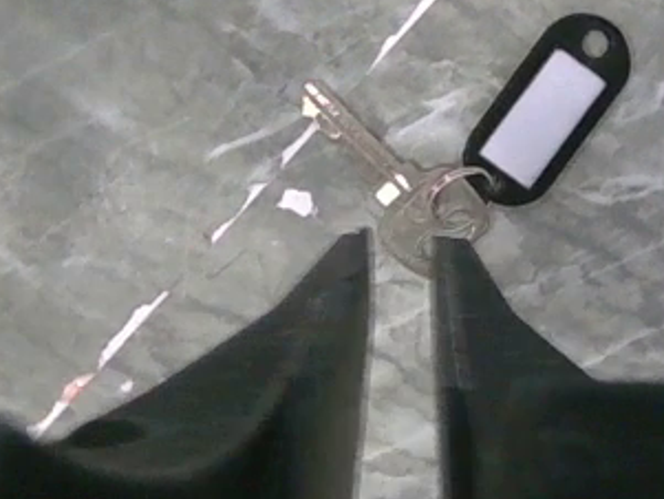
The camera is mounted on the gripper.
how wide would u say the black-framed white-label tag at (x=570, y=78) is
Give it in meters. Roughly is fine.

0.02

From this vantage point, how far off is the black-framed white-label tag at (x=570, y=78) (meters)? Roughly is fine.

0.22

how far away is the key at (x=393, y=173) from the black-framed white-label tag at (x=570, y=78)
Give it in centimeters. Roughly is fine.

5

